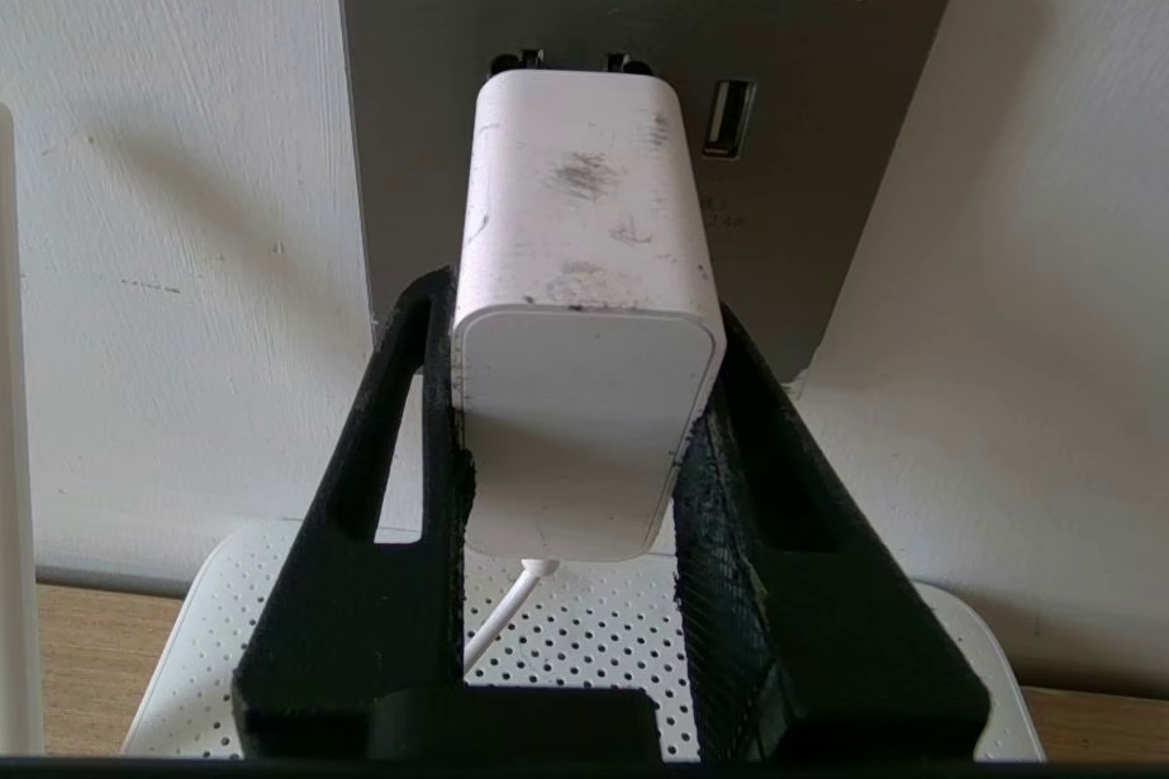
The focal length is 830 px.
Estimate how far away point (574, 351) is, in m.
0.094
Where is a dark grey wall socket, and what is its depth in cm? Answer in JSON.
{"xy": [815, 185], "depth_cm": 14.7}
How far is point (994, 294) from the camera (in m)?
0.179
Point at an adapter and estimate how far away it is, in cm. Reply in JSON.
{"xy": [588, 246], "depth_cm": 9.7}
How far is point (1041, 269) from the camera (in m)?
0.174
